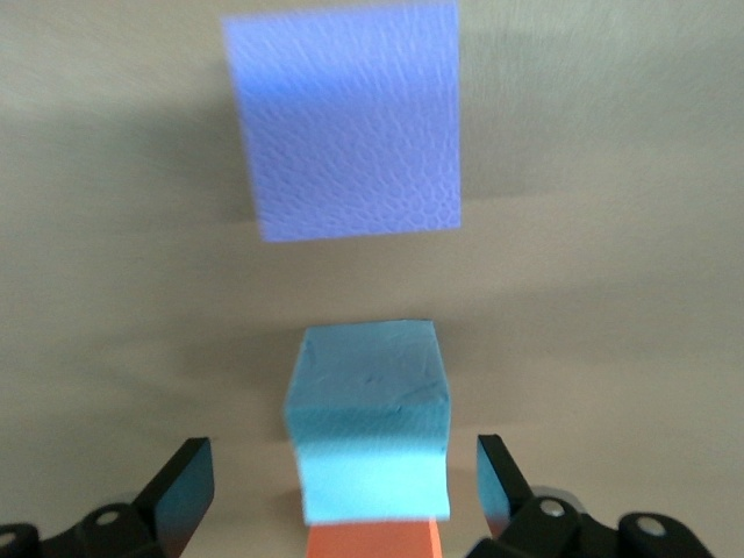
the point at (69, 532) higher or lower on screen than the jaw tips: lower
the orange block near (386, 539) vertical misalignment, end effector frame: down: 7.1 centimeters
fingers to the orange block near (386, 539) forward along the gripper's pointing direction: 4.4 centimeters
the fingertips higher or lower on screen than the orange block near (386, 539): higher
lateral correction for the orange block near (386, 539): right
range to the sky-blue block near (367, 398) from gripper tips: 1.8 centimeters
